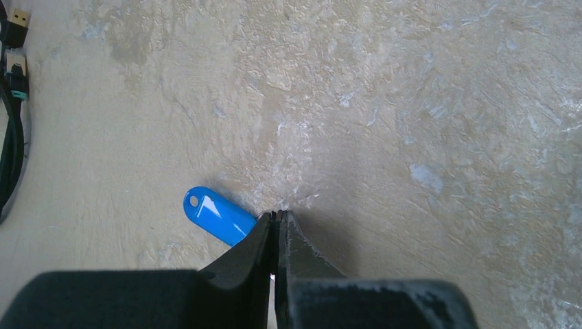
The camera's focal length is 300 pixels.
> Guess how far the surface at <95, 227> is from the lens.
0.211m.
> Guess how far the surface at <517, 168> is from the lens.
0.118m.
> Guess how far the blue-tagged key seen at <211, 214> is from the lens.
0.160m.
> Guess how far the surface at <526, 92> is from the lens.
0.118m.
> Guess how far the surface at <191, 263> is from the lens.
0.177m.
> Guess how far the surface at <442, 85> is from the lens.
0.130m.
